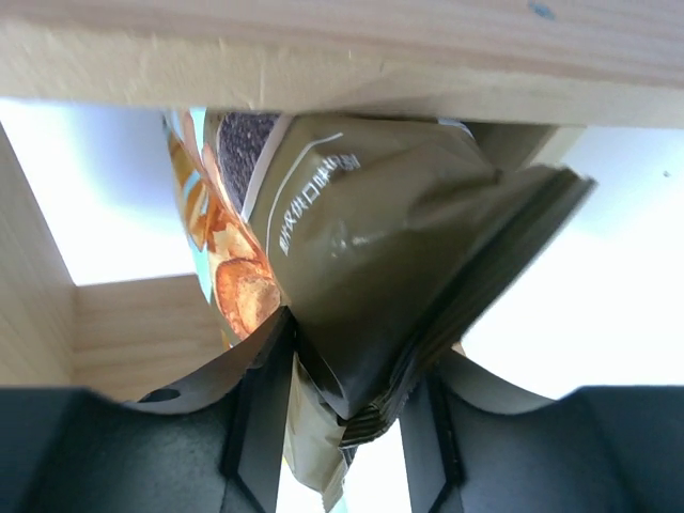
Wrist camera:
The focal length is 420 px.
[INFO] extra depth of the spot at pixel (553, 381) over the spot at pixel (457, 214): 12.6 in
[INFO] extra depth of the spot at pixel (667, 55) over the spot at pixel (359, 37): 1.6 in
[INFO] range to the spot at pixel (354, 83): 3.4 in
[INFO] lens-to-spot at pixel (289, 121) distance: 3.6 in
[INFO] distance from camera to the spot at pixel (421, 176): 3.2 in
